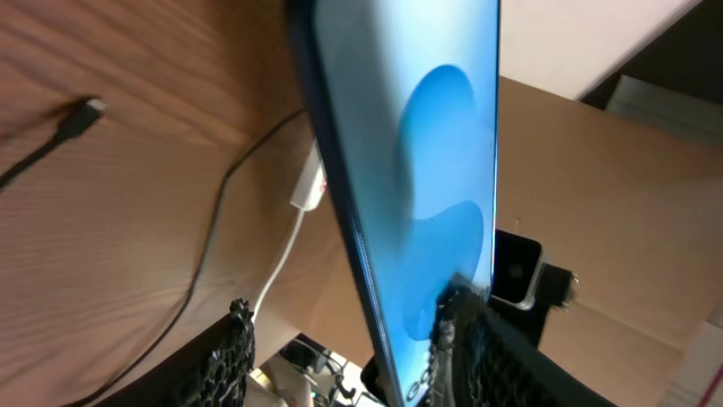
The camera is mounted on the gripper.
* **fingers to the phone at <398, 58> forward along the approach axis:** 0.012 m
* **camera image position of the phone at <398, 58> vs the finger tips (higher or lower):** higher
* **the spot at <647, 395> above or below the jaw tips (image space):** below
